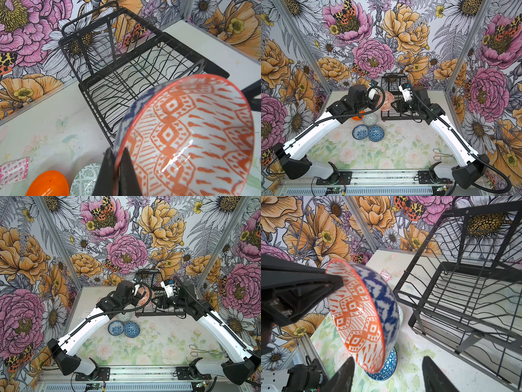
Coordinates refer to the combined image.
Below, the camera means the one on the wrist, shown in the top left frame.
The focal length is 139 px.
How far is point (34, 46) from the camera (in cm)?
45.3
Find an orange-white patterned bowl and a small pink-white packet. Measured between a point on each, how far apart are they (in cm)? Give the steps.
Orange-white patterned bowl: pixel (187, 141), depth ~ 13.5 cm
Small pink-white packet: pixel (13, 170), depth ~ 42.8 cm
Gap across the image ~ 43.7 cm
Depth gap = 42.8 - 13.5 = 29.3 cm
Total distance = sqrt(gap across the image**2 + depth gap**2) = sqrt(43.7**2 + 29.3**2) = 52.6 cm
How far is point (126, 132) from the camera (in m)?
0.077
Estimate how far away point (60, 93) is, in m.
0.565
